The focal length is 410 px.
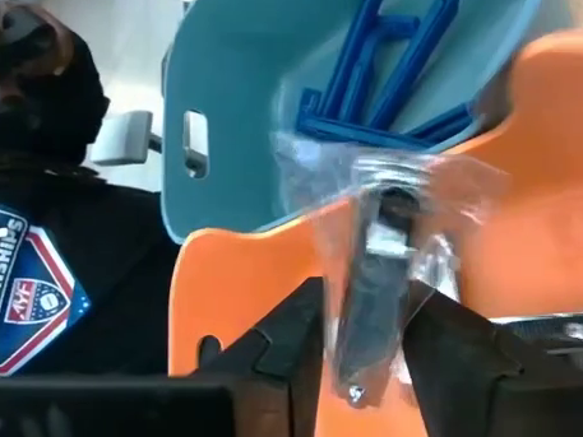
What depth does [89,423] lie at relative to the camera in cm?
3.7

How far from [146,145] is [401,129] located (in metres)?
0.666

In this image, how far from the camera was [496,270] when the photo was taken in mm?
158

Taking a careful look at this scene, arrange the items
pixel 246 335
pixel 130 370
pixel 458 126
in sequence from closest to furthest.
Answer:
pixel 246 335
pixel 458 126
pixel 130 370

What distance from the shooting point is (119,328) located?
62.0 cm

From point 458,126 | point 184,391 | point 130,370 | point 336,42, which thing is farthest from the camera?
point 130,370

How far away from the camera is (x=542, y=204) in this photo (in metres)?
0.142

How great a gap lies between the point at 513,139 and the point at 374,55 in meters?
0.121

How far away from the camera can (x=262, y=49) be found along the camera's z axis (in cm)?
25.6

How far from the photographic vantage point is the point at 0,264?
58.6 centimetres

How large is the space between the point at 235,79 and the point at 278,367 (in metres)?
0.237

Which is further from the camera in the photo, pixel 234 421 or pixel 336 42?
pixel 336 42

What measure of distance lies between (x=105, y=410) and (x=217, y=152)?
22.7 cm

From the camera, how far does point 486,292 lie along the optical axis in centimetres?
15.9

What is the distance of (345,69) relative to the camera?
222 millimetres

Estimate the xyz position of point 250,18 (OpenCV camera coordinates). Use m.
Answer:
(-0.023, -0.115, 0.238)

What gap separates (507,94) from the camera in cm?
10.4

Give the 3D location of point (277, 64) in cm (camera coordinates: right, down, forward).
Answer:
(-0.8, -9.9, 26.5)

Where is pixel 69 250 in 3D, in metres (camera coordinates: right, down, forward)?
(-0.323, 0.047, 0.622)

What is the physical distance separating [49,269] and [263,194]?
480 millimetres

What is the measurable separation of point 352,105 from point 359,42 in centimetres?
3.5

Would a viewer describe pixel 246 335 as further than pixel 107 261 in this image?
No

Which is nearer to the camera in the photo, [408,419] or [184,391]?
[184,391]
